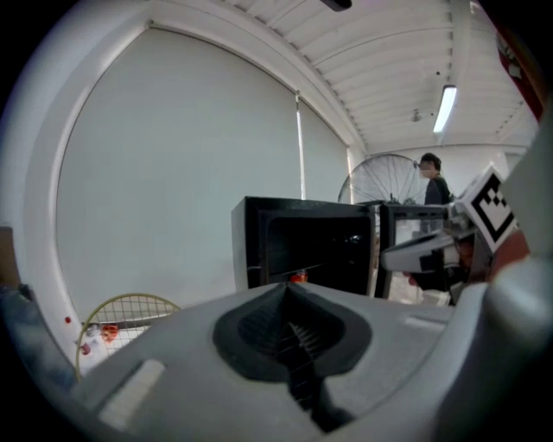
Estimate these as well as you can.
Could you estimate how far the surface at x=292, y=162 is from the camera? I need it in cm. 119.0 centimetres
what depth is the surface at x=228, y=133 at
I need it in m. 0.755 metres
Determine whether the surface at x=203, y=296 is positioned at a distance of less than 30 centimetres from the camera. no
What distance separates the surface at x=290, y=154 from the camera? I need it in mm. 1177 millimetres
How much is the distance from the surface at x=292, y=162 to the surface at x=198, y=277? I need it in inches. 46.5 inches
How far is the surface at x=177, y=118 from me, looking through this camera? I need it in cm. 52.6 centimetres
